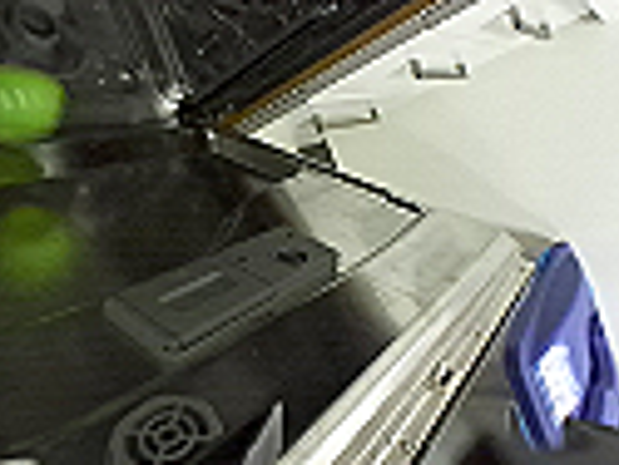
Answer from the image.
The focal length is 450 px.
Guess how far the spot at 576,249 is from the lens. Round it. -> Maybe 92 cm.
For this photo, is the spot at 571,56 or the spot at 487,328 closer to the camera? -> I'd say the spot at 487,328.
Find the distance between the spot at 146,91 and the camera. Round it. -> Depth: 82 cm.
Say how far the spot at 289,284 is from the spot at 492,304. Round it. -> Looks like 21 cm.
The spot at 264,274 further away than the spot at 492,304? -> nope
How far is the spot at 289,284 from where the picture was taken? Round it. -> The camera is 36 cm from the spot at 289,284.
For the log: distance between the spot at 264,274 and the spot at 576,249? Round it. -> roughly 82 cm
